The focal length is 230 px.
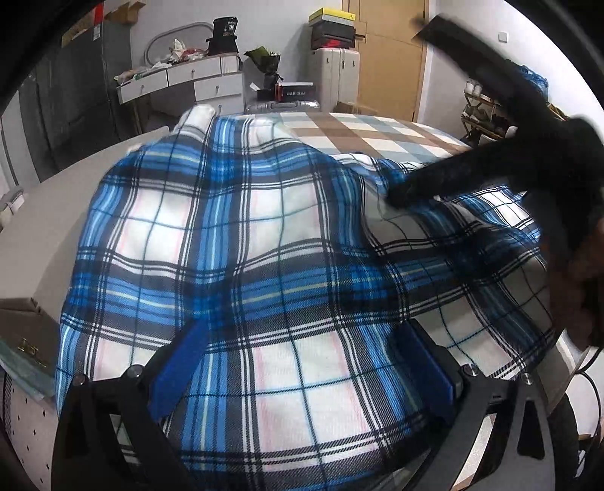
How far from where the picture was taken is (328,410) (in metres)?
0.093

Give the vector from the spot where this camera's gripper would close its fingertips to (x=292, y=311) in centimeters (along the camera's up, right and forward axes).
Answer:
(0.5, -0.5, -0.5)

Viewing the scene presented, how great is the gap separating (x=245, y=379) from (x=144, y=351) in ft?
0.195

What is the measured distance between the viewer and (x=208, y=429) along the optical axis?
0.269ft

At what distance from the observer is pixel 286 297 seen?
12.8cm

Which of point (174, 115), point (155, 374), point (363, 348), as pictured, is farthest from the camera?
point (174, 115)

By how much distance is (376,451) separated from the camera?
0.250 feet

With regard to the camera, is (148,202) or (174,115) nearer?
(148,202)

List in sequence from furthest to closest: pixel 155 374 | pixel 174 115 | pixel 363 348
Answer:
pixel 174 115, pixel 363 348, pixel 155 374

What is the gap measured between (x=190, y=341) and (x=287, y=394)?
0.176 ft

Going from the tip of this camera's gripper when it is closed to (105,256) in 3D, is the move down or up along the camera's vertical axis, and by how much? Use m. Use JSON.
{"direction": "up", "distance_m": 0.035}

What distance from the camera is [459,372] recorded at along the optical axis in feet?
0.217

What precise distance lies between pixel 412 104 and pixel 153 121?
2437 millimetres

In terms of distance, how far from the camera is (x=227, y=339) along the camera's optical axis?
0.120 meters

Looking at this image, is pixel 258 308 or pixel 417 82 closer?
pixel 258 308

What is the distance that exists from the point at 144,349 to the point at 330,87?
178.9 cm

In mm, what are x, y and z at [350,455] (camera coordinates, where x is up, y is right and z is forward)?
(-91, 22, 76)

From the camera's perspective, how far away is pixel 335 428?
0.087 meters

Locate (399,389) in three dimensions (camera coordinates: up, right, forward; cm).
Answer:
(-6.6, 4.9, 9.7)

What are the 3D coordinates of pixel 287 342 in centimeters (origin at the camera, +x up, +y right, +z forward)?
(-4.4, -0.8, 11.7)

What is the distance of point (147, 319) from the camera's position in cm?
11.2

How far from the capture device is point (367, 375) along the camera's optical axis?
0.104 meters

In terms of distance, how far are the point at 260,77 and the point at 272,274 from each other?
200.4 cm

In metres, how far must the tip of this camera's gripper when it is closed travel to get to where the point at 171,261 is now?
0.092

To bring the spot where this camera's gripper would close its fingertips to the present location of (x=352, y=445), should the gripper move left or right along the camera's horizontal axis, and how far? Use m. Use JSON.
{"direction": "right", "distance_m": 0.023}

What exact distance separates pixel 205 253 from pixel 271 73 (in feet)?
6.340

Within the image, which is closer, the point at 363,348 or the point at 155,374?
the point at 155,374
